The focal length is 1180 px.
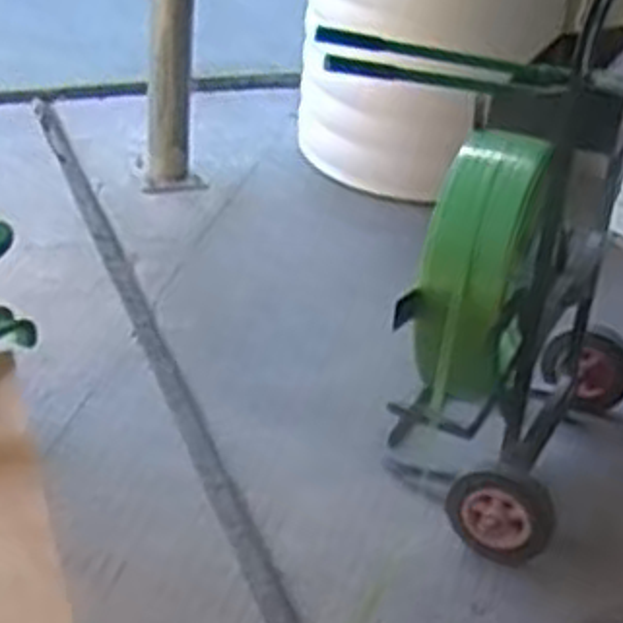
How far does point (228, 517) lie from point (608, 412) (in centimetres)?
92.9

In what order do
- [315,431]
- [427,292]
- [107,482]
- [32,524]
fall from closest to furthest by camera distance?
[32,524] → [427,292] → [107,482] → [315,431]

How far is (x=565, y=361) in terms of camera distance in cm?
247.0

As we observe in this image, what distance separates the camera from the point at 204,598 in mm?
1996

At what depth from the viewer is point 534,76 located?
6.269 feet

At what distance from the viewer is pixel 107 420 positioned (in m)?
2.433

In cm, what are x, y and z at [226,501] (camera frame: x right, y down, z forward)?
(-16.5, 36.7, 226.0)

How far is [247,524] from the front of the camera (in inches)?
86.88

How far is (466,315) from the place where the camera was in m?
2.002

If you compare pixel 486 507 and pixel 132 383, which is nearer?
pixel 486 507

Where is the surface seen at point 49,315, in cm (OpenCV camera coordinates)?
(-60.9, 1.0, 274.3)

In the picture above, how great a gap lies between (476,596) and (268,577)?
1.221 feet

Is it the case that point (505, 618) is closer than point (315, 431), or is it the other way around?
point (505, 618)

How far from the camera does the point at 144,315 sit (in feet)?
9.123

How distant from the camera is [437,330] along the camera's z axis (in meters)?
2.009

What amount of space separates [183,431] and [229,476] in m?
0.169

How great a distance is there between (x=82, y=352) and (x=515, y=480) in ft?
3.466

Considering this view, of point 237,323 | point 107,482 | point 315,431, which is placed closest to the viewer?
point 107,482

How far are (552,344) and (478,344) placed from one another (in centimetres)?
51.5

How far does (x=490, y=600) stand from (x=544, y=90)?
88.1cm

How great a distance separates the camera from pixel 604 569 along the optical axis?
2172mm

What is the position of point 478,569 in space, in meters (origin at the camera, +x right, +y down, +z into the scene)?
(0.304, 0.470, 2.124)

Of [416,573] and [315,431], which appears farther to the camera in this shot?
[315,431]
